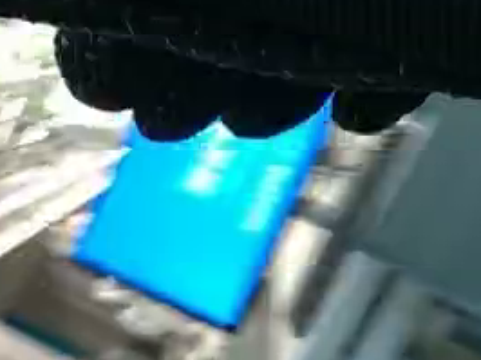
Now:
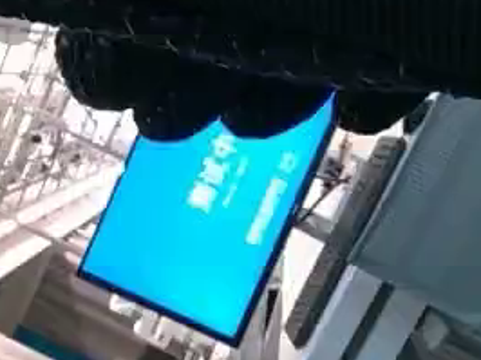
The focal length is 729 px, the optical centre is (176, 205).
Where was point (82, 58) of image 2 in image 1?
on the gripper
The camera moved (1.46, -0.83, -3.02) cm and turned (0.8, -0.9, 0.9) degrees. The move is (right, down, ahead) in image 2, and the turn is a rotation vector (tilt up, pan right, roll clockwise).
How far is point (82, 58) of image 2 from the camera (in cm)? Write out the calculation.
Match in image 1: it moves with the camera, so can't triangulate
Depth ≈ 10.3 cm
